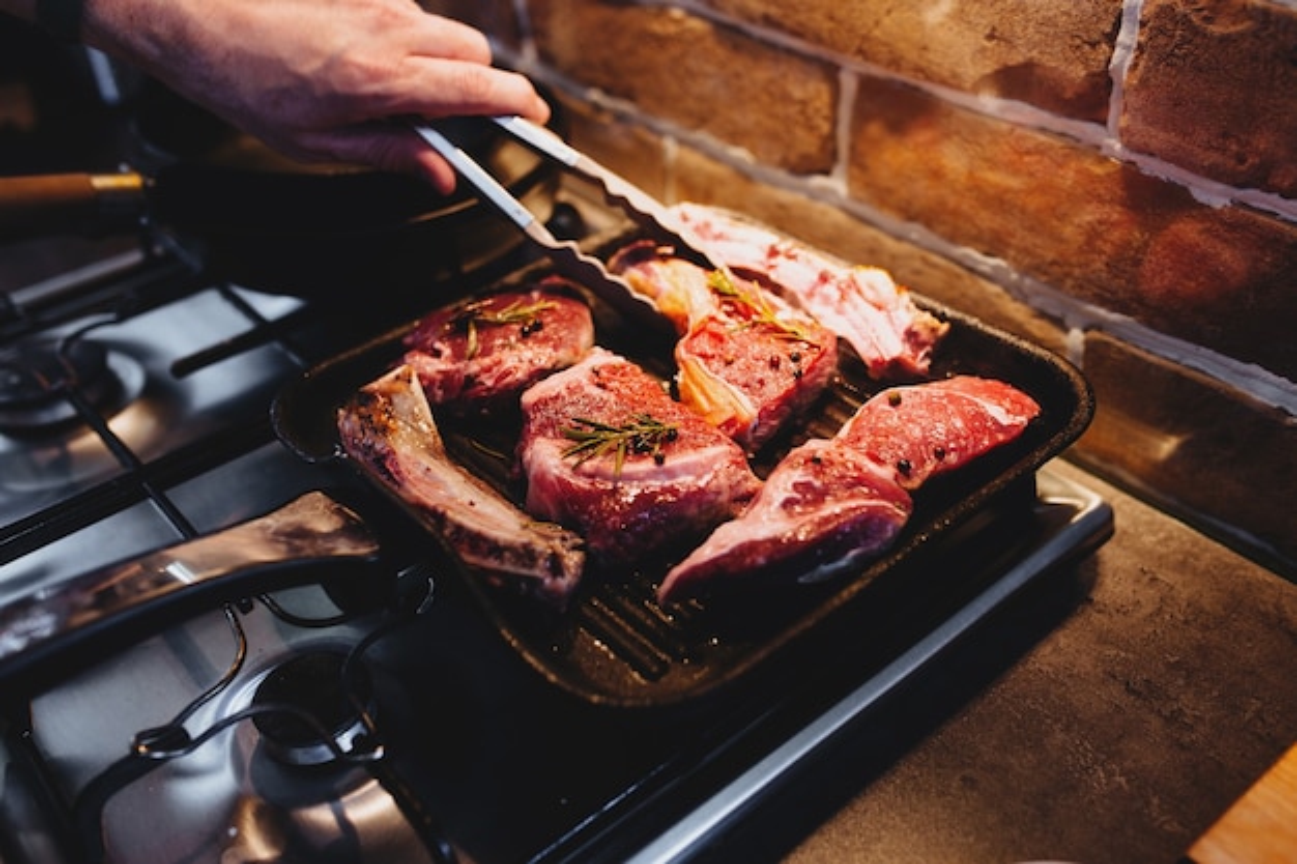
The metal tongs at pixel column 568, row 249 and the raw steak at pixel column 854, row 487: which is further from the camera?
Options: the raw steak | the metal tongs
the metal tongs
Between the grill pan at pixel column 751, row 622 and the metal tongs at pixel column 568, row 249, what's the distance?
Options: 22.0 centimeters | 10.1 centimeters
22.0 centimeters
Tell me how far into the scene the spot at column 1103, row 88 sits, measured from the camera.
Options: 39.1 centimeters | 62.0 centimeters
62.0 centimeters
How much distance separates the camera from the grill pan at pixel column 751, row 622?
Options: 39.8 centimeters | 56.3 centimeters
56.3 centimeters
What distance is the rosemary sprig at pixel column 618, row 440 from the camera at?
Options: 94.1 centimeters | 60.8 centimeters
60.8 centimeters
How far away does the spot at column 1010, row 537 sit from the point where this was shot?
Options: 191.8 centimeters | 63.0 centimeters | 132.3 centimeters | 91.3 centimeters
63.0 centimeters
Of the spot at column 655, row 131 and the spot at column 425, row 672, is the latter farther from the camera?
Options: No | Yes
No
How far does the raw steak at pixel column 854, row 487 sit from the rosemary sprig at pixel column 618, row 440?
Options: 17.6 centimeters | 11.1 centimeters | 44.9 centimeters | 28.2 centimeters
11.1 centimeters
